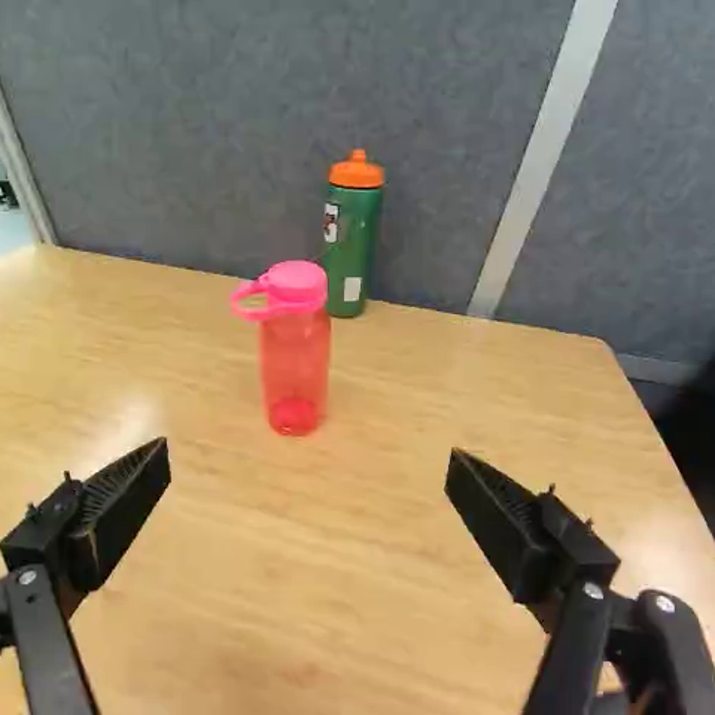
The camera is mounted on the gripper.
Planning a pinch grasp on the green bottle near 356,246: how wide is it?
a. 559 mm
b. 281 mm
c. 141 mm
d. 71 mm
d. 71 mm
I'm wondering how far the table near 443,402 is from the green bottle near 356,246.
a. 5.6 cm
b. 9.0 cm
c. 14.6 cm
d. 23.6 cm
d. 23.6 cm
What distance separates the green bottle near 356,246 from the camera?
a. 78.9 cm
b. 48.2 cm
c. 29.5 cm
b. 48.2 cm
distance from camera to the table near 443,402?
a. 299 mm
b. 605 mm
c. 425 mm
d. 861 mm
c. 425 mm
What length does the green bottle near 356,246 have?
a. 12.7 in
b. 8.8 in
b. 8.8 in
